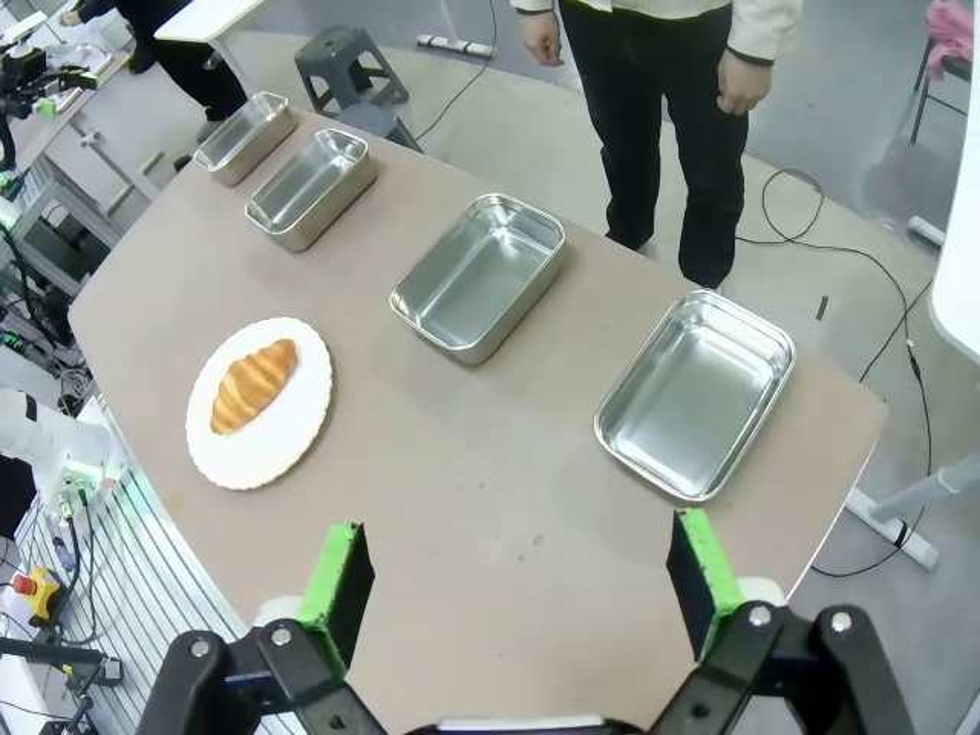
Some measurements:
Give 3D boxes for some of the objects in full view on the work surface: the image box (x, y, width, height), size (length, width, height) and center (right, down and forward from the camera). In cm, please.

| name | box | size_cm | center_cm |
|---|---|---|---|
| rectangular metal tray | [594, 291, 201, 211] | [17.8, 13.1, 4.6] | [19.5, 2.4, 49.2] |
| rectangular metal tray | [389, 194, 176, 170] | [18.6, 14.2, 5.3] | [-0.3, -10.0, 60.4] |

